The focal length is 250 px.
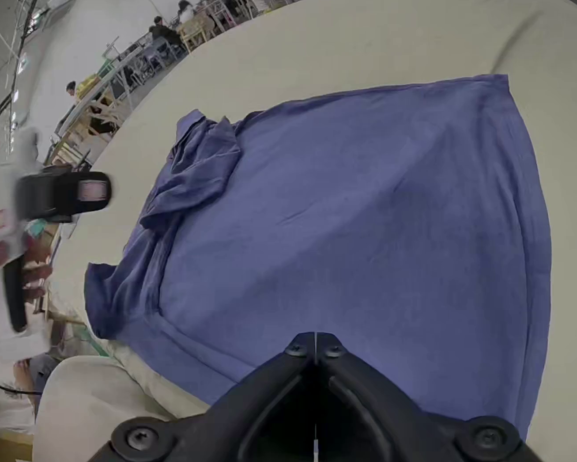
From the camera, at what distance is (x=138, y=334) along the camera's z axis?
0.855 feet

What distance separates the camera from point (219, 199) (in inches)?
12.36

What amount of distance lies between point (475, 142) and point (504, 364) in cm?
20.0

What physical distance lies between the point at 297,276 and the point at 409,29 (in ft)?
1.680

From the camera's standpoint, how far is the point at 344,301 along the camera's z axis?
7.23 inches

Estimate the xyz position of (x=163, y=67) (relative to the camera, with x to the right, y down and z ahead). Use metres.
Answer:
(-3.346, -4.145, 5.092)

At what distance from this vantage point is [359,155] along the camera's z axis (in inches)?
9.67

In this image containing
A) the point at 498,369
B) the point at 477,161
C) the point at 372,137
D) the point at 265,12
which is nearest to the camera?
the point at 498,369

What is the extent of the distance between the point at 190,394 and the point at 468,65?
530 millimetres

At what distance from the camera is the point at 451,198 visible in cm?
17.9

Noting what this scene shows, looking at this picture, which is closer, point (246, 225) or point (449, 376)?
point (449, 376)

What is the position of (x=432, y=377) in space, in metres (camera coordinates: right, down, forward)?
(0.094, 0.099, 0.130)

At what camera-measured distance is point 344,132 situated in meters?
0.272

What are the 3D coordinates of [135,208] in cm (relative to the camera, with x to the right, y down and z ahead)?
(-29.7, -4.1, 43.2)

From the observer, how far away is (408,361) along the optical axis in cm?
14.3

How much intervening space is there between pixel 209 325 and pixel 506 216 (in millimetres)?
282

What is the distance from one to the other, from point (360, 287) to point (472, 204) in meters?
0.116

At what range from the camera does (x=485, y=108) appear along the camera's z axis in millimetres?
199

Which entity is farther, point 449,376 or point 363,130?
point 363,130

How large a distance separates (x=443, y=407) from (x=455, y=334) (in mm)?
52

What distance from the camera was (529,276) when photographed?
0.397ft

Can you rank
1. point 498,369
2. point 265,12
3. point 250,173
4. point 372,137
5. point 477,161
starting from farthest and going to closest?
1. point 265,12
2. point 250,173
3. point 372,137
4. point 477,161
5. point 498,369
